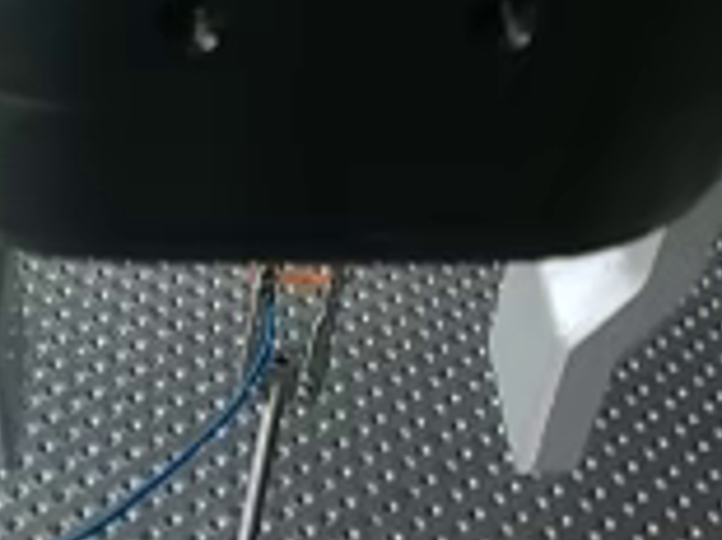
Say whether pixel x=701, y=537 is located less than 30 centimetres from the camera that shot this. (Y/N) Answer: N
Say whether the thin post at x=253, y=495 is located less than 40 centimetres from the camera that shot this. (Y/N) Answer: N
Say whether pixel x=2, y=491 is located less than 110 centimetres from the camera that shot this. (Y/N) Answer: Y
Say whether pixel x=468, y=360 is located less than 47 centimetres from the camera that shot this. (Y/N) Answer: N
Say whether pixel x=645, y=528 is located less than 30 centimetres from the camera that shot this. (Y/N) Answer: N
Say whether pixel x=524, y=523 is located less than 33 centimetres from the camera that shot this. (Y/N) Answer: N
